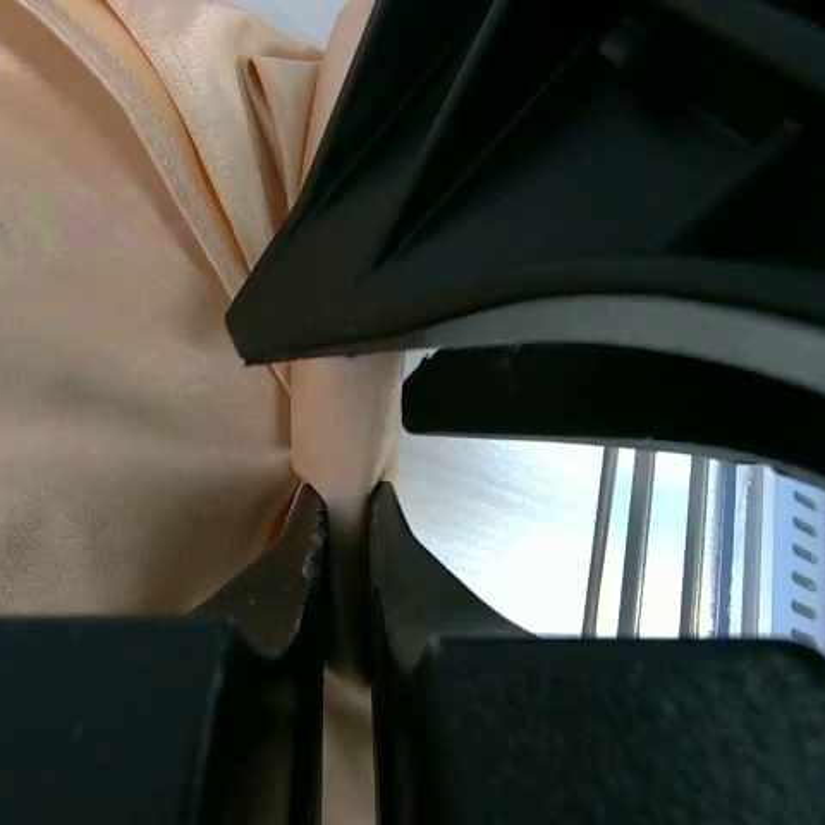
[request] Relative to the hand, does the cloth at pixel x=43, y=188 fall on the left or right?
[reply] The cloth at pixel x=43, y=188? left.
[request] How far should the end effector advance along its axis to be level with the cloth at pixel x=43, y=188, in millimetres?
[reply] Looks like 48mm.
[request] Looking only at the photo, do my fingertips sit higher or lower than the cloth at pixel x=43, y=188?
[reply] In the photo, the fingertips appear lower than the cloth at pixel x=43, y=188.
